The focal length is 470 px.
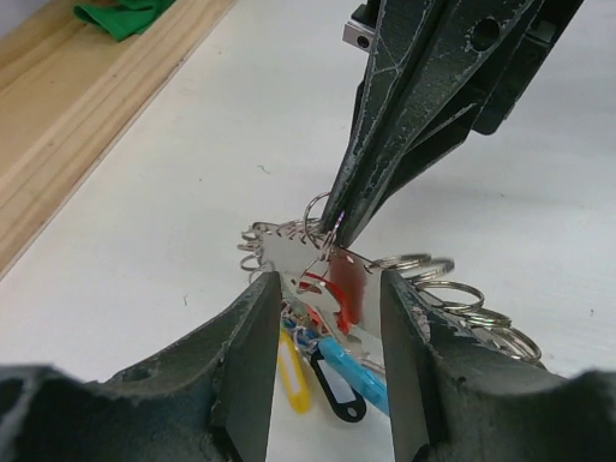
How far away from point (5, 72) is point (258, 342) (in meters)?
0.658

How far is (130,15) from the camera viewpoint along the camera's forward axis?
646mm

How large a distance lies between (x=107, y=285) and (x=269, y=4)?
449mm

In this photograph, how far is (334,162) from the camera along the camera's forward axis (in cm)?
40.1

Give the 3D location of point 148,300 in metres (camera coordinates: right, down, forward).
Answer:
(-0.116, 0.050, 0.349)

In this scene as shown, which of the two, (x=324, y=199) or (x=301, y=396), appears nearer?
(x=301, y=396)

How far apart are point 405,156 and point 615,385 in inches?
6.06

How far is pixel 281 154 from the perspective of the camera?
423mm

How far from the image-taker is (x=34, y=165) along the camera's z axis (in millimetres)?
409

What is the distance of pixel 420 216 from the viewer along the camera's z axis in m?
0.343

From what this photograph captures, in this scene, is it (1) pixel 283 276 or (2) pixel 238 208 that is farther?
(2) pixel 238 208

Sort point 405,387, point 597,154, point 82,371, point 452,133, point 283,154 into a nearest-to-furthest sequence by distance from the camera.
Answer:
point 405,387 < point 452,133 < point 82,371 < point 597,154 < point 283,154

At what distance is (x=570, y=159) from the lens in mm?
348

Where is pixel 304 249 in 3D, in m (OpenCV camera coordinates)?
(-0.001, 0.007, 0.175)

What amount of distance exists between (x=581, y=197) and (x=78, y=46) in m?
0.646

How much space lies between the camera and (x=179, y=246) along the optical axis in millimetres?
378

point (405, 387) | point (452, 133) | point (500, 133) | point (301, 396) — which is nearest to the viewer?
point (405, 387)

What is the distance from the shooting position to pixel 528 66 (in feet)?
0.525

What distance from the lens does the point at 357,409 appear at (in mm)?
259

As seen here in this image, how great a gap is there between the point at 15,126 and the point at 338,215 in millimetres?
533

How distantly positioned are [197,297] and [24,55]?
48.6 centimetres

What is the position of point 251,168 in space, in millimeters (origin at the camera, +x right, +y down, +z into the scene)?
(-50, -56, 420)
